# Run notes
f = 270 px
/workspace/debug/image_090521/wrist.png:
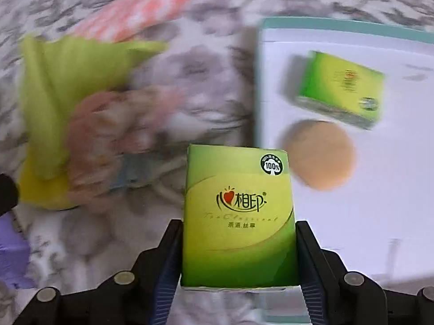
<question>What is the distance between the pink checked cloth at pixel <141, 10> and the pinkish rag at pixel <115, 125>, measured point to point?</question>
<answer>About 9 centimetres apart.</answer>
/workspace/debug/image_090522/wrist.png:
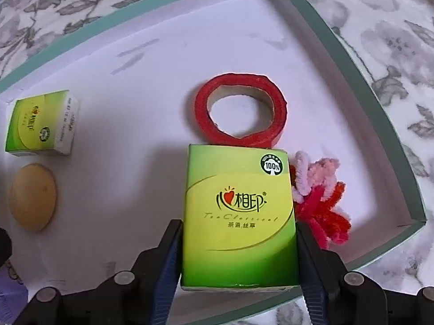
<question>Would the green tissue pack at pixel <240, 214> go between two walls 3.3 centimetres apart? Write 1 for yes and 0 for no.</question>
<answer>0</answer>
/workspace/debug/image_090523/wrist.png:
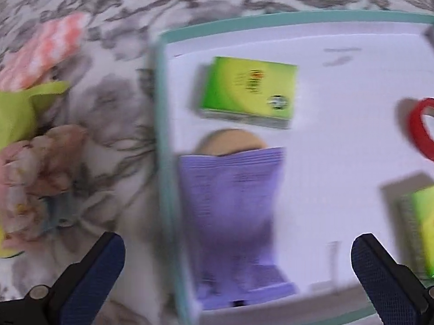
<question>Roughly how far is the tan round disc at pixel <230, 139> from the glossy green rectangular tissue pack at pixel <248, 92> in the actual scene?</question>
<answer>About 3 centimetres.</answer>
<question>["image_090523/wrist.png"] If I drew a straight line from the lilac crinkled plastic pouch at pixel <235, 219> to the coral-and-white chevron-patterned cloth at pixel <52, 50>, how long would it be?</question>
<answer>17 centimetres</answer>
